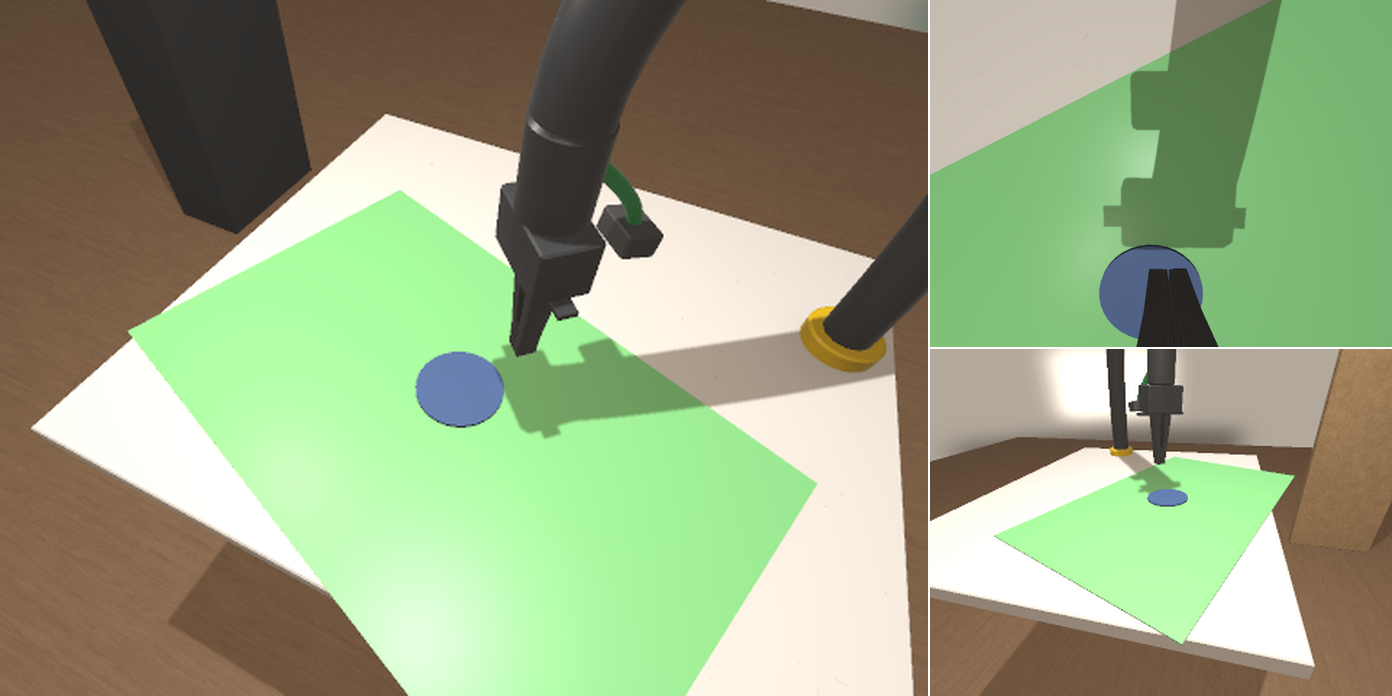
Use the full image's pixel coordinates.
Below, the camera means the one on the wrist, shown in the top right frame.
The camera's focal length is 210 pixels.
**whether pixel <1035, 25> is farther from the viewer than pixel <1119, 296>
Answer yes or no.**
no

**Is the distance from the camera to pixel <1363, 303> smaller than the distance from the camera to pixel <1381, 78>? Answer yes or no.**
no

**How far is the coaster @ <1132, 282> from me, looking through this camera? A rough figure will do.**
That's 197 millimeters.

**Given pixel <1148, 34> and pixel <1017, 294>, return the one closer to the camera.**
The nearer one is pixel <1148, 34>.

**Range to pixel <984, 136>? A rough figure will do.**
Somewhere near 182 millimeters.

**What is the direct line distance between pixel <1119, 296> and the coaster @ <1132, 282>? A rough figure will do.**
roughly 19 millimeters

